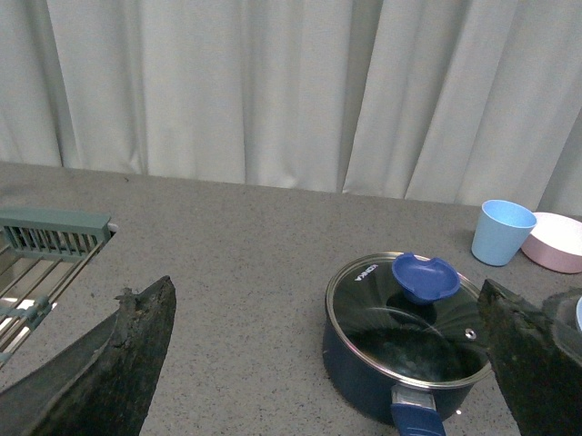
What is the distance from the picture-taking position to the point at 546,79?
1.937 feet

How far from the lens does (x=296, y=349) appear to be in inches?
16.29

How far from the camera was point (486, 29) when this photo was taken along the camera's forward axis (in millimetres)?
543

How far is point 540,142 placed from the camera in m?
0.647

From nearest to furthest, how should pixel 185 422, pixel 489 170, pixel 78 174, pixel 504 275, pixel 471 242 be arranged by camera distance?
pixel 185 422, pixel 504 275, pixel 471 242, pixel 489 170, pixel 78 174

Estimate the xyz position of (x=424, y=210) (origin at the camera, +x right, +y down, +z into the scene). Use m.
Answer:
(0.258, -0.026, 0.700)

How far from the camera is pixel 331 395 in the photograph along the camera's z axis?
37.0 centimetres

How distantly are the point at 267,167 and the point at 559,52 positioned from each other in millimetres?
521

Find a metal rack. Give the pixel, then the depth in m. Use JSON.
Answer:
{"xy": [45, 245], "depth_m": 0.630}

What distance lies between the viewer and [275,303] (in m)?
0.469

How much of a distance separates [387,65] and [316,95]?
0.124 meters

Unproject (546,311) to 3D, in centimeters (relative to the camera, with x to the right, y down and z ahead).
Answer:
(35.3, 12.1, 49.7)

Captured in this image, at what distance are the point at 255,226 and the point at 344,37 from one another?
0.336 m

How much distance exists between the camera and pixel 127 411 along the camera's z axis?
0.076 meters

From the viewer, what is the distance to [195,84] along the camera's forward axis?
637mm

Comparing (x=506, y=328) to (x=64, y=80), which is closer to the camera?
(x=506, y=328)

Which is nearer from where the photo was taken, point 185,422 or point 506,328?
point 506,328

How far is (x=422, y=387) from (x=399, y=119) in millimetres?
485
